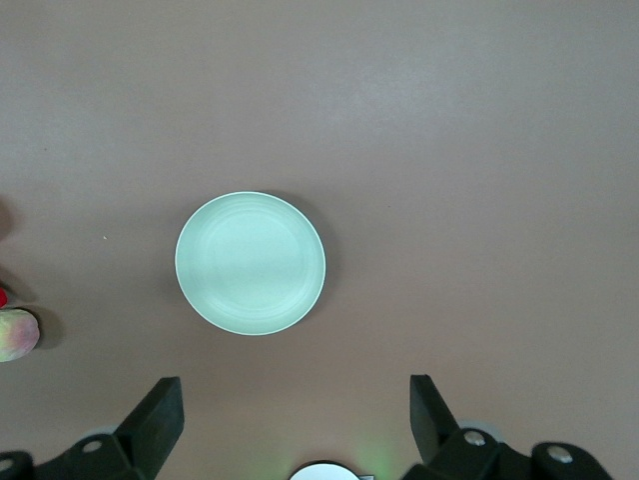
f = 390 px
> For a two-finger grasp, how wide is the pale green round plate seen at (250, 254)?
It's about 22.1 cm across.
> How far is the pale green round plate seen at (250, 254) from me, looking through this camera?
59.0 cm from the camera.
